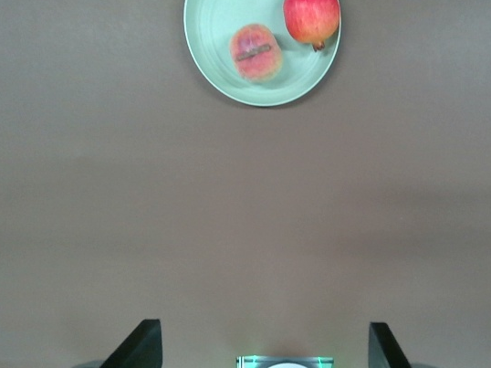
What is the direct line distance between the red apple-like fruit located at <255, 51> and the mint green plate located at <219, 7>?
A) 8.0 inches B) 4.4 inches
B) 4.4 inches
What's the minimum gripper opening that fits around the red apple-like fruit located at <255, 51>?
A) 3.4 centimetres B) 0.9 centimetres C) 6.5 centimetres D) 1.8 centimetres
C) 6.5 centimetres
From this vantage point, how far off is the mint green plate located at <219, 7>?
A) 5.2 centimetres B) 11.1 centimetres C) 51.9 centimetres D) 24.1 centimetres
C) 51.9 centimetres
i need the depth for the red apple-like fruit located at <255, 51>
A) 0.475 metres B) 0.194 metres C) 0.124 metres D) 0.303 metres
A) 0.475 metres
